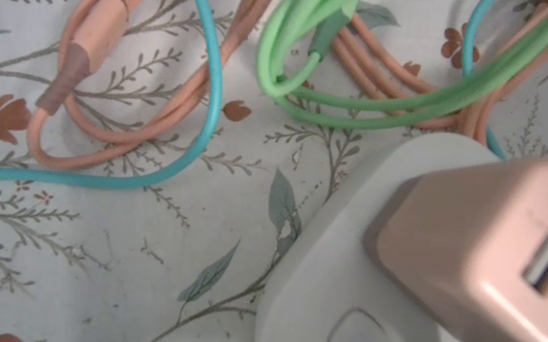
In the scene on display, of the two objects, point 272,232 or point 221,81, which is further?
point 272,232

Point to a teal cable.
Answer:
(211, 86)

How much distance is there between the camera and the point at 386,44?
136 mm

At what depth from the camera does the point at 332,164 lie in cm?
13.1

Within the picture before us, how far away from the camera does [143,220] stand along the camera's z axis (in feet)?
0.40

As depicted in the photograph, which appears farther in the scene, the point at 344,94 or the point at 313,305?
the point at 344,94

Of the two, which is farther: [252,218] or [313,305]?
[252,218]

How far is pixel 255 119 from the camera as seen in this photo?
129 mm

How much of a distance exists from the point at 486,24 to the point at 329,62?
2.63 inches

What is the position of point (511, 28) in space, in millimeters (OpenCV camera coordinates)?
(96, -54, 141)

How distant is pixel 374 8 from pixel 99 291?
0.14 metres

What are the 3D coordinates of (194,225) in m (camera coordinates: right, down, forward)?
(-0.029, 0.019, 0.124)

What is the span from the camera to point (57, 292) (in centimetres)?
11.8

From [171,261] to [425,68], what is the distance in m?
0.12

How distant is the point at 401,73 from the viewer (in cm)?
13.2

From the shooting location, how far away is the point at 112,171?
123mm

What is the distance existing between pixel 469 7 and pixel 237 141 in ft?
0.35

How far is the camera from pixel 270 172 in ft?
0.42
